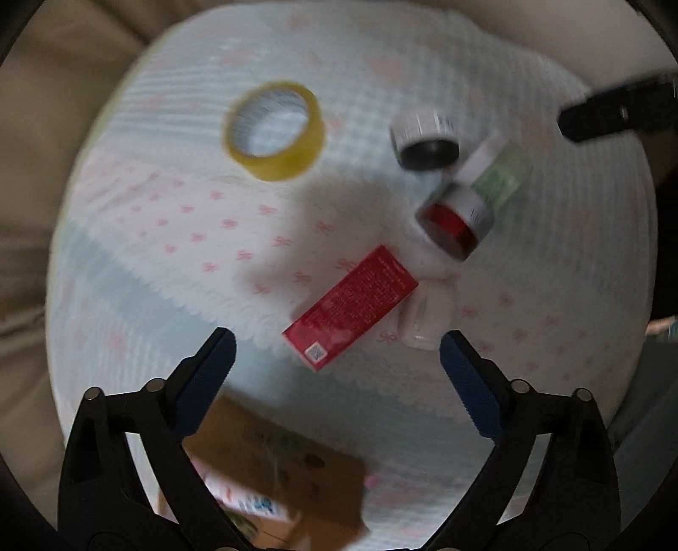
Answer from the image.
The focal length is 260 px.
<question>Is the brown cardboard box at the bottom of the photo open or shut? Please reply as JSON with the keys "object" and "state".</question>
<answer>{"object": "cardboard box", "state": "open"}</answer>
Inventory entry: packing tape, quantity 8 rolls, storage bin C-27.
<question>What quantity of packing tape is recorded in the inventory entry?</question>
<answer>The inventory entry records 8 rolls of packing tape.</answer>
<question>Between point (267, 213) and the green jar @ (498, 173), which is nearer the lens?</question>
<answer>The closer one is the green jar @ (498, 173).</answer>
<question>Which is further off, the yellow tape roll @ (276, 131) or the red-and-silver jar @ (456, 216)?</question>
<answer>Probably the yellow tape roll.</answer>
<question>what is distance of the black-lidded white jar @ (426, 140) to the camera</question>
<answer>6 in or so.</answer>
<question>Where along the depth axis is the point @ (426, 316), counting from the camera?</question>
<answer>About 7 in.</answer>
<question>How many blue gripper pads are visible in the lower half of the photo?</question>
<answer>Two pads.</answer>
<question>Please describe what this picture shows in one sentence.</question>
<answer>A gripper is positioned above a patterned cloth surface on which lie a roll of yellow tape, a red carton, several small containers and a cardboard box holding some items.</answer>
